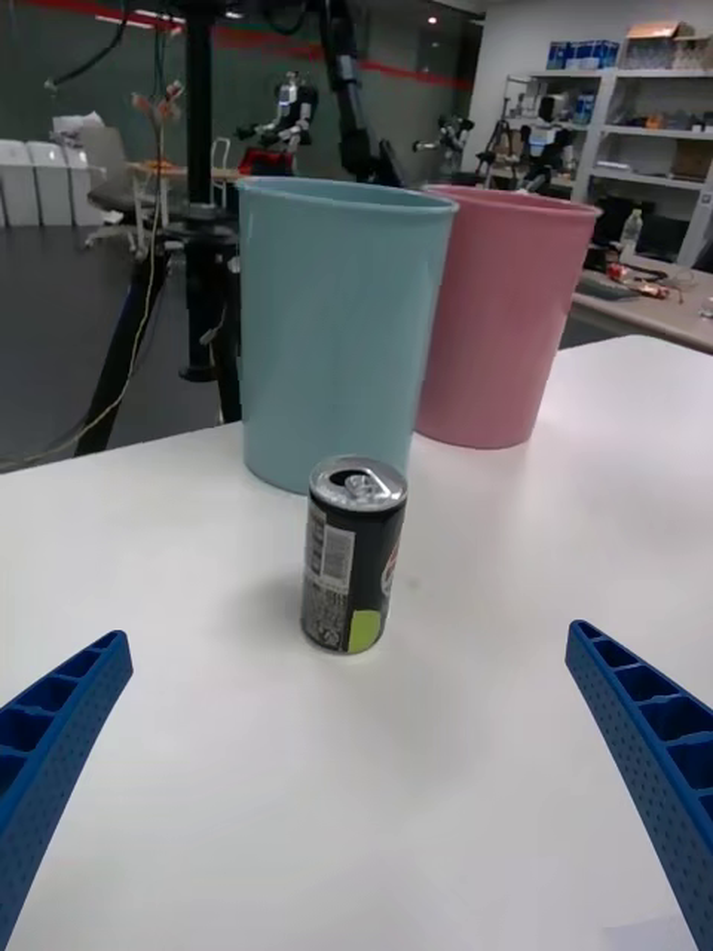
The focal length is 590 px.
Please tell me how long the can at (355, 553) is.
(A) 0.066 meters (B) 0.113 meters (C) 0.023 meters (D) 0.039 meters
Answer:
(B)
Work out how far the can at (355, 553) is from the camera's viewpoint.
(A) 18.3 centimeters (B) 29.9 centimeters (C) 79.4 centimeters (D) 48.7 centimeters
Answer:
(B)
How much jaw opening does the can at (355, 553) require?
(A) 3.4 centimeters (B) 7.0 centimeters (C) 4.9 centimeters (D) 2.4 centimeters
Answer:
(C)
